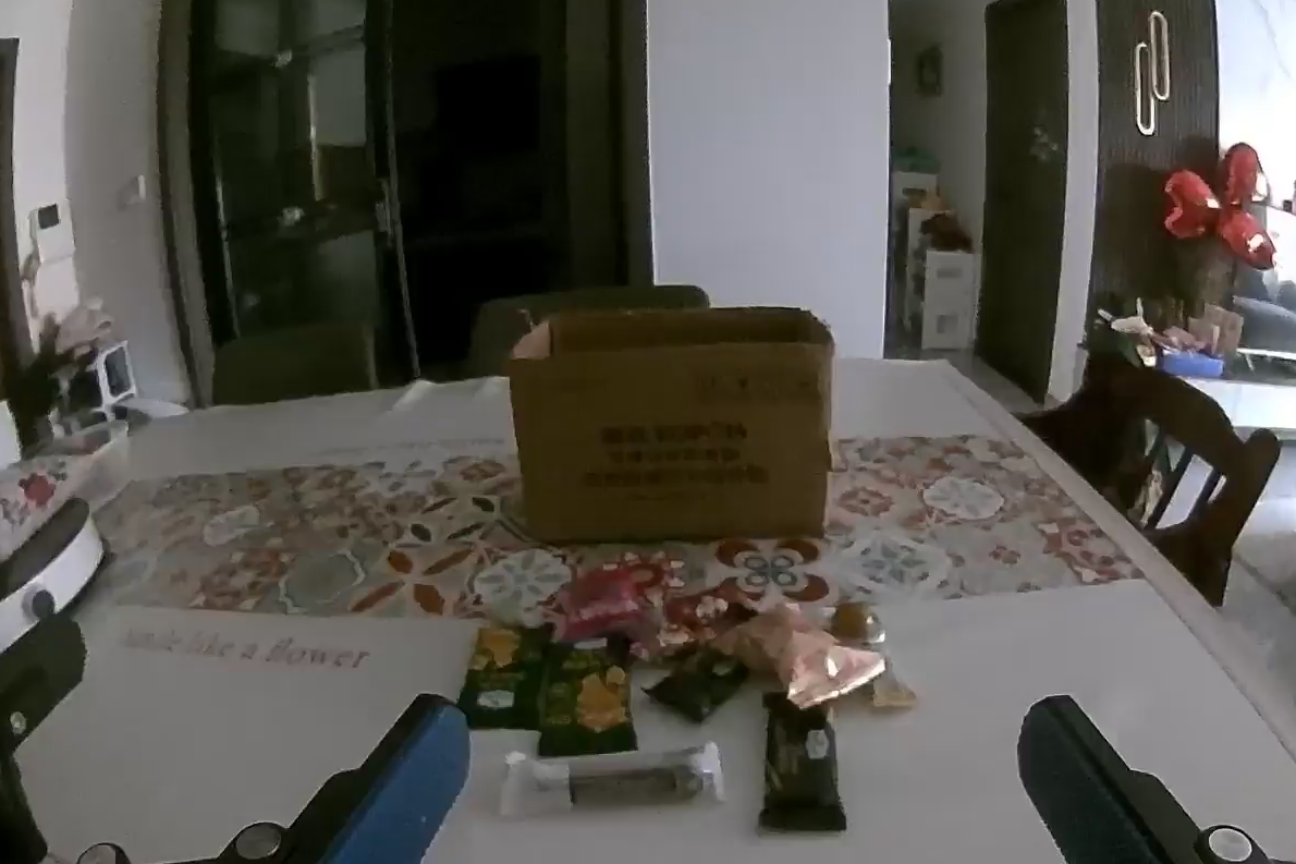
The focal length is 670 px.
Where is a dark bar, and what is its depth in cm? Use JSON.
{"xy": [803, 763], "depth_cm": 31.1}
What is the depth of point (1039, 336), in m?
2.97
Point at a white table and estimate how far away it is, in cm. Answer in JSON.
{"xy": [1007, 839], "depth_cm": 26.9}
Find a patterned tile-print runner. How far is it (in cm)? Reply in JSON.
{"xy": [300, 545], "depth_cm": 51.5}
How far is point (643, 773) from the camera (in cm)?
30.0
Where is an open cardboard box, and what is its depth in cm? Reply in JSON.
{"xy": [670, 425], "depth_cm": 47.0}
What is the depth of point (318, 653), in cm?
38.7
